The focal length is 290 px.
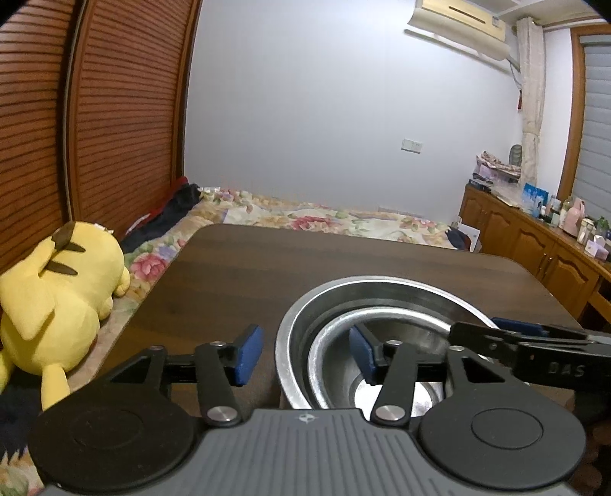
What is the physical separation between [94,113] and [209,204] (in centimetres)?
73.0

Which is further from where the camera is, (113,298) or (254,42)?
(254,42)

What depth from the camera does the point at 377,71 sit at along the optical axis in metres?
1.782

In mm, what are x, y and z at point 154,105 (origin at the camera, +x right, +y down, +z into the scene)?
(-615, -634, 874)

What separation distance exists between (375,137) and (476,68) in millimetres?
1193

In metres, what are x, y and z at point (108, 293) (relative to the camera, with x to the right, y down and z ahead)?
(-0.469, 0.069, 0.541)

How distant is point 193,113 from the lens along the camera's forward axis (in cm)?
193.0

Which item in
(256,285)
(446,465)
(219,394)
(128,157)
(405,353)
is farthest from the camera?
(128,157)

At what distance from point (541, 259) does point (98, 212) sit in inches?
81.92

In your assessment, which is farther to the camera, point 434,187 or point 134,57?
point 434,187

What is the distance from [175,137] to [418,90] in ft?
6.026

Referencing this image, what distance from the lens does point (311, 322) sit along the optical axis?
0.632ft

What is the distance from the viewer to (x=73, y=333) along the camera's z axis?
38.4 centimetres

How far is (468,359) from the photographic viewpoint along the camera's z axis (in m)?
0.084

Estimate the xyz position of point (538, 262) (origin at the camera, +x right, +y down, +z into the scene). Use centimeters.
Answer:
(134.5, -1.1, 126.8)

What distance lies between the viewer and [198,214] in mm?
1140

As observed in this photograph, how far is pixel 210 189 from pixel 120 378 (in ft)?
4.800

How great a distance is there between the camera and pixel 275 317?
0.293 m

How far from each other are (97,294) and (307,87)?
2.015 m

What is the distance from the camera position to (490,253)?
178.4cm

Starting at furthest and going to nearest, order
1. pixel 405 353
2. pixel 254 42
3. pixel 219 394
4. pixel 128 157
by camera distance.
1. pixel 254 42
2. pixel 128 157
3. pixel 405 353
4. pixel 219 394

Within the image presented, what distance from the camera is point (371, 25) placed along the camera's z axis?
1.592 m

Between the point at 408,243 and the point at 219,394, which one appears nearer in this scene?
the point at 219,394
